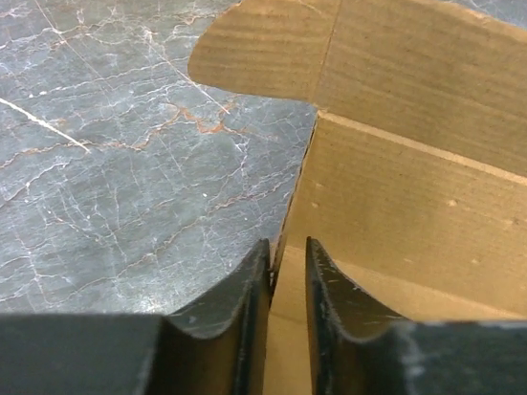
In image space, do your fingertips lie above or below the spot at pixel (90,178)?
below
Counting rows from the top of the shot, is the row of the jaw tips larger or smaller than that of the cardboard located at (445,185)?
larger
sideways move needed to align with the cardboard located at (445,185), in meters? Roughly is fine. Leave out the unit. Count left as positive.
-0.06
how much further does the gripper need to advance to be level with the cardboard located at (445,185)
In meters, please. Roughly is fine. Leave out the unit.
0.01
